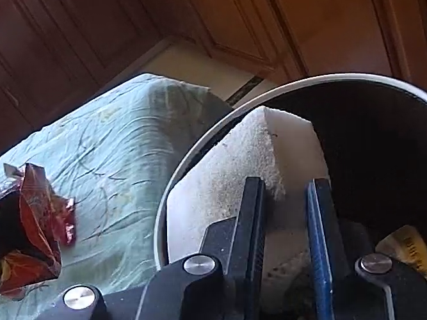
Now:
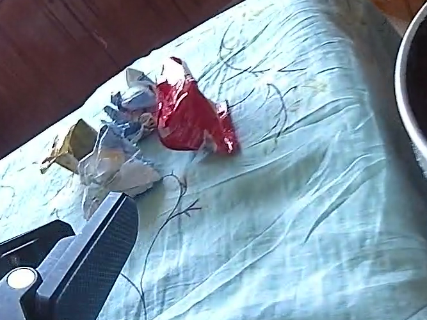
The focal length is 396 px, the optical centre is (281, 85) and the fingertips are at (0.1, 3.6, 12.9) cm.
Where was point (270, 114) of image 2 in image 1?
[97, 215]
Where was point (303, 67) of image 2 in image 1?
[124, 177]
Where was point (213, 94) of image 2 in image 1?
[66, 189]
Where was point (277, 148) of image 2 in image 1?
[96, 246]
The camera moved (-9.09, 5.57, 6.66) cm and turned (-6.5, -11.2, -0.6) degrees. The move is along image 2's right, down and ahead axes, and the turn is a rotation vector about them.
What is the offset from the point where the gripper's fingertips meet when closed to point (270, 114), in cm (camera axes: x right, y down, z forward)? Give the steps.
In image 1: (97, 215)
Lens distortion: too large to triangulate
Depth ~ 27.7 cm
Right of the camera = (x - centre x) * depth / focal length = (270 - 281) * 27.7 / 396 = -0.8 cm
Down from the camera = (y - centre y) * depth / focal length = (114 - 85) * 27.7 / 396 = 2.0 cm
From the fingertips = (right, down, depth) - fingertips = (-0.8, 2.0, 27.7) - (0.1, 3.6, 12.9) = (-0.9, -1.6, 14.8) cm
Between the fingers? no
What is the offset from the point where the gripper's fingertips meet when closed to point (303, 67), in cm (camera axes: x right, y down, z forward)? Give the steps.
In image 1: (124, 177)
Lens distortion: too large to triangulate
Depth ~ 29.3 cm
Right of the camera = (x - centre x) * depth / focal length = (303 - 281) * 29.3 / 396 = 1.6 cm
Down from the camera = (y - centre y) * depth / focal length = (67 - 85) * 29.3 / 396 = -1.3 cm
From the fingertips = (right, down, depth) - fingertips = (1.6, -1.3, 29.3) - (0.1, 3.6, 12.9) = (1.5, -4.9, 16.4) cm
Between the fingers? no
